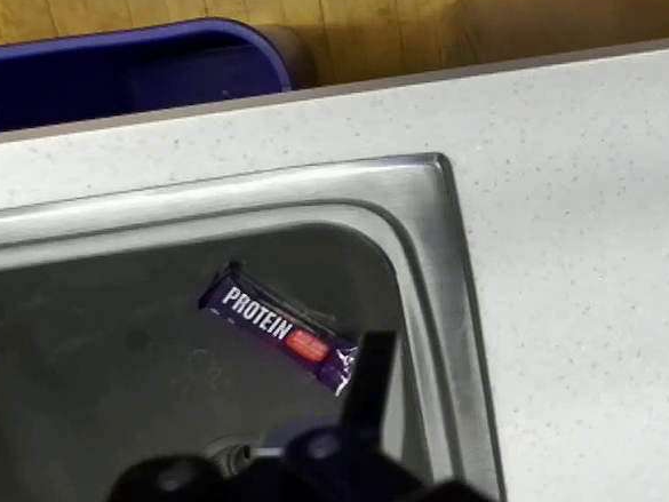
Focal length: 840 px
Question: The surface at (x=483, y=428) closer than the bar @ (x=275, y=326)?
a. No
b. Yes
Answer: b

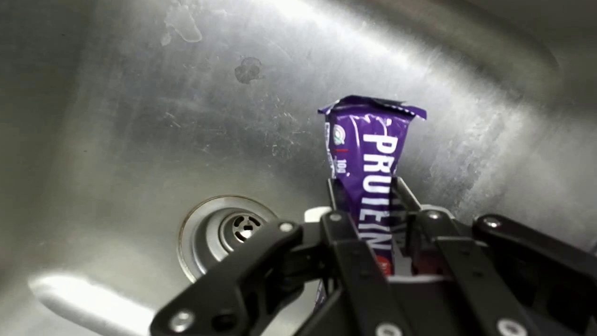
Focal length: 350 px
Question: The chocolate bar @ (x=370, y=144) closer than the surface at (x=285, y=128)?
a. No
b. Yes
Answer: b

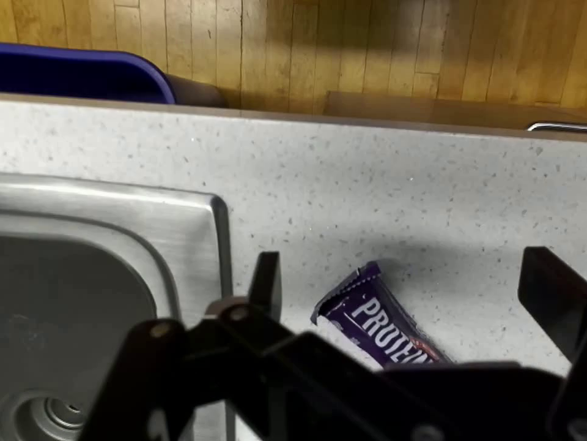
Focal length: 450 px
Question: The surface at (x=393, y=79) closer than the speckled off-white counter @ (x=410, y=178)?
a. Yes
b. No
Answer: b

